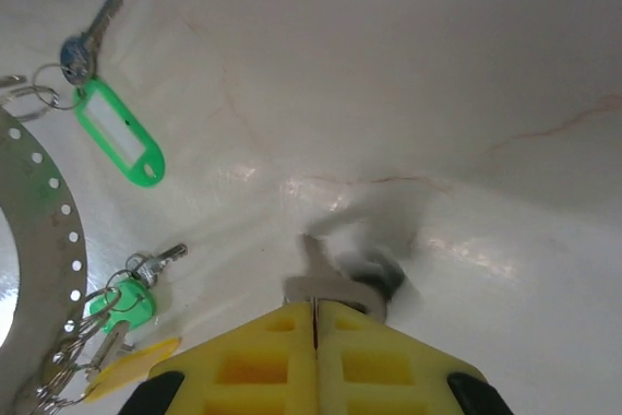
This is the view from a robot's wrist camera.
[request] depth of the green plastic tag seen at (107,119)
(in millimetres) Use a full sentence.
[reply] The green plastic tag seen at (107,119) is at a depth of 166 millimetres.
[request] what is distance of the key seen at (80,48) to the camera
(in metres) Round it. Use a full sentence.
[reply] From where the picture was taken, the key seen at (80,48) is about 0.16 metres away.
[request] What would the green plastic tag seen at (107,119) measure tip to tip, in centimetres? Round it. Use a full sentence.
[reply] End to end, the green plastic tag seen at (107,119) spans about 5 centimetres.
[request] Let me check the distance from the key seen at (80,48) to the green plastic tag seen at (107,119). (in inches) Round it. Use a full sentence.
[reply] Measured in 3D, the distance from the key seen at (80,48) to the green plastic tag seen at (107,119) is 1 inch.
